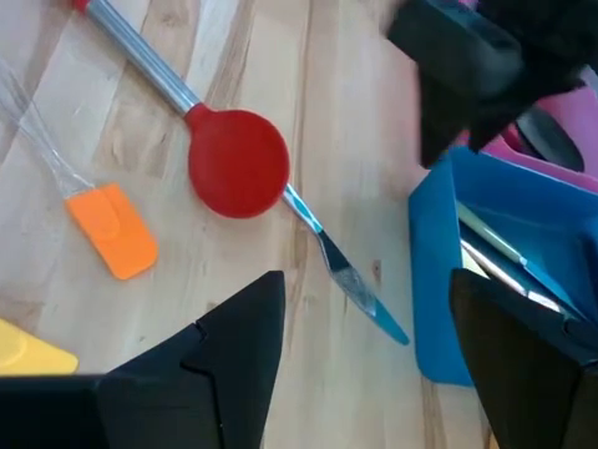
<question>Lateral offset, tool tip to the orange spatula at 102,210?
(A) right 15 centimeters (B) left 15 centimeters</question>
<answer>(B) left 15 centimeters</answer>
<question>Lateral offset, tool tip to the red spoon?
(A) left 8 centimeters (B) right 8 centimeters</question>
<answer>(A) left 8 centimeters</answer>
<question>How much more forward travel do the fingers need to be level with the orange spatula at 102,210?
(A) 14 centimeters (B) 7 centimeters (C) 4 centimeters</question>
<answer>(A) 14 centimeters</answer>
<question>Moving forward 30 centimeters along where it's aimed, does the hand stay short of the red spoon?
(A) Yes (B) No</question>
<answer>(B) No</answer>
